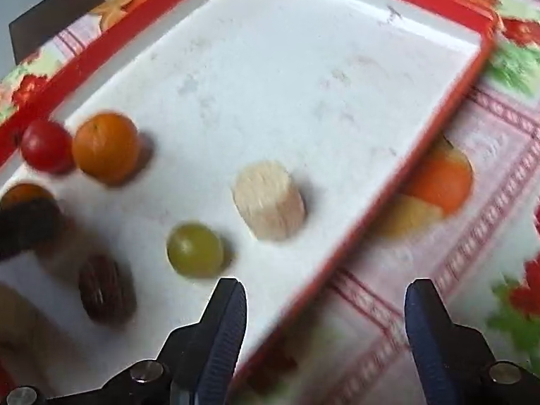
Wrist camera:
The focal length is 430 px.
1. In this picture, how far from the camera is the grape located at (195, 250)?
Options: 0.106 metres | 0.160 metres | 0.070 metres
0.160 metres
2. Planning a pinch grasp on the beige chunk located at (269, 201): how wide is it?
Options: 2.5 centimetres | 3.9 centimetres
2.5 centimetres
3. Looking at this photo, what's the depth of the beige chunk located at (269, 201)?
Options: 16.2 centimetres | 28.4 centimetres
16.2 centimetres
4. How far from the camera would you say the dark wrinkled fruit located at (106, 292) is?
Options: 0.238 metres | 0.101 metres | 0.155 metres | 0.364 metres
0.155 metres
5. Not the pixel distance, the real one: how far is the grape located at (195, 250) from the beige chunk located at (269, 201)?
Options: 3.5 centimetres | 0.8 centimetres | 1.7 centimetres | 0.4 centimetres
3.5 centimetres
